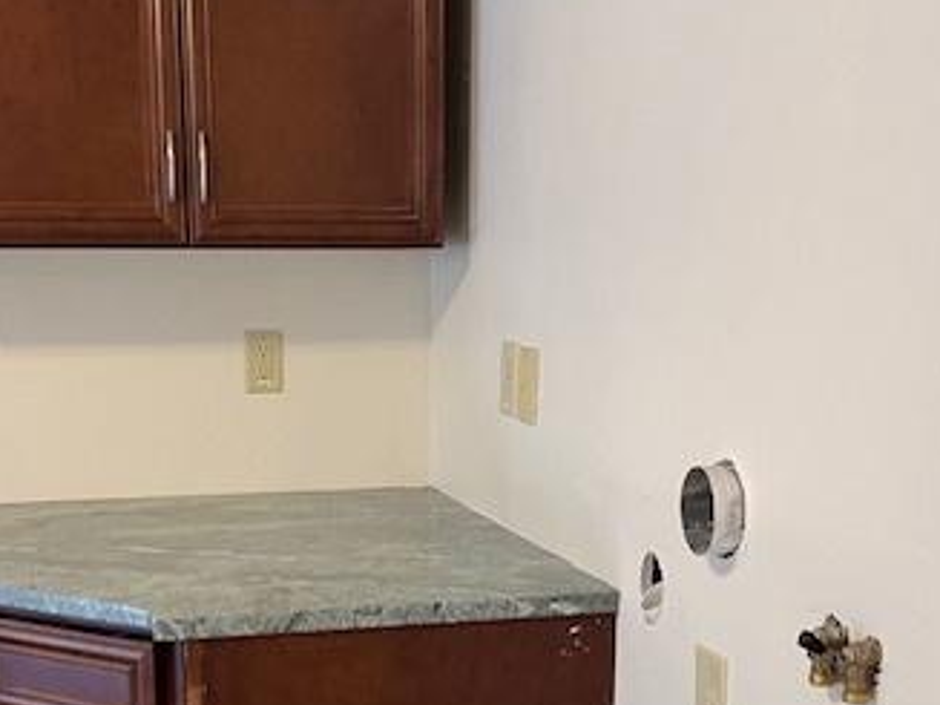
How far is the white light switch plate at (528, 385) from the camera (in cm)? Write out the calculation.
Endpoints: (528, 345), (528, 424)
Actual size ~ 12.4 cm
Size in the image = 424 - 345 = 79 px
Focal length ~ 1400 px
Depth = focal length * actual size / size in the image = 1400 * 12.4 / 79 = 219.7 cm
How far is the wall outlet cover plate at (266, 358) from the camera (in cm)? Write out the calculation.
Endpoints: (264, 329), (264, 395)
Actual size ~ 12.6 cm
Size in the image = 395 - 329 = 66 px
Depth = focal length * actual size / size in the image = 1400 * 12.6 / 66 = 267.3 cm
